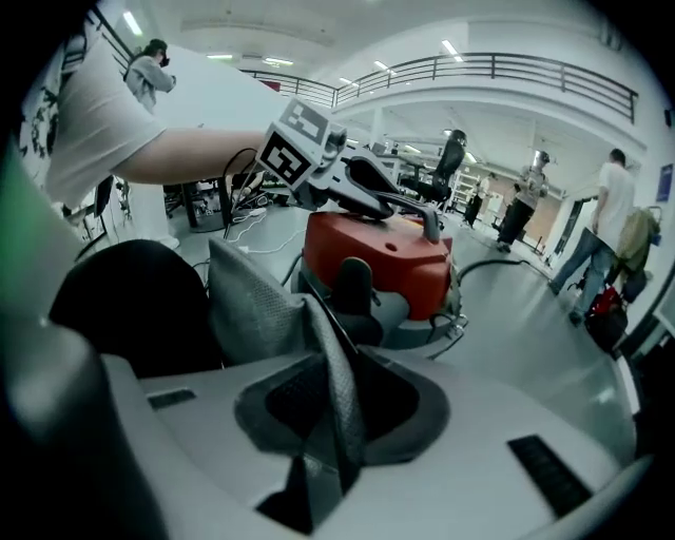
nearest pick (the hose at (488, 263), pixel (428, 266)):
pixel (428, 266)
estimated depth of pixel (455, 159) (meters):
1.4
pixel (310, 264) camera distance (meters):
0.2
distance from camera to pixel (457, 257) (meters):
1.2
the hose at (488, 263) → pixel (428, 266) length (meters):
1.7
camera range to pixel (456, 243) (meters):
1.6
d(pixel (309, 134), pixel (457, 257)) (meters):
1.5
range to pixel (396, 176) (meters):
1.7
